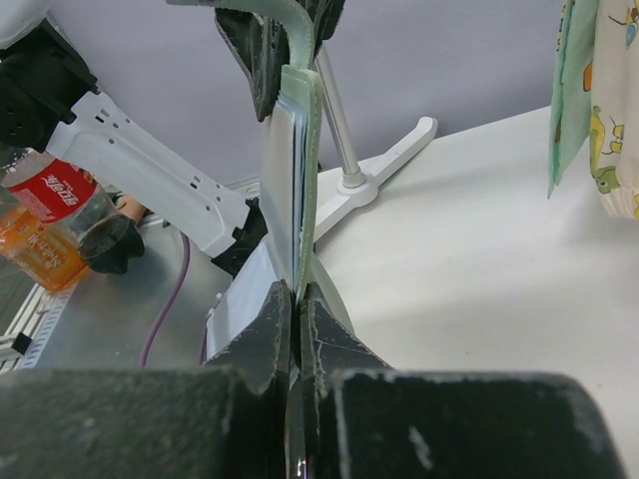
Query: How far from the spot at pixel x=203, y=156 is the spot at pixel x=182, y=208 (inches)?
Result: That's roughly 15.2 inches.
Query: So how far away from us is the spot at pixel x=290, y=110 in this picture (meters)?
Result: About 0.138 meters.
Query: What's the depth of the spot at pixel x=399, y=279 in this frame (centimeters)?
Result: About 53.7 centimeters from the camera.
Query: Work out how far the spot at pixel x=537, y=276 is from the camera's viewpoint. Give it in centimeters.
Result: Maybe 47.6 centimeters.
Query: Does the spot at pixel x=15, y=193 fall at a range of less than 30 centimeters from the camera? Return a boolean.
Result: false
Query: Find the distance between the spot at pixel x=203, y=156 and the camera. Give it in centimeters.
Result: 79.1 centimeters or so.
